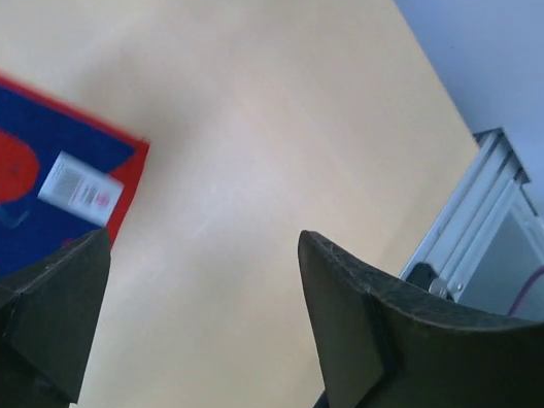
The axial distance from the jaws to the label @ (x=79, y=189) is 98 mm.
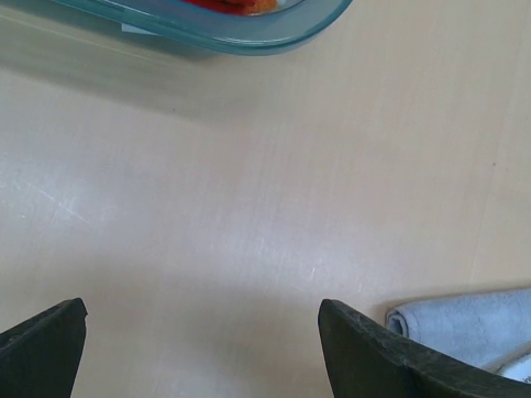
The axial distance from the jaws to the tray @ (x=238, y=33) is 124 mm.
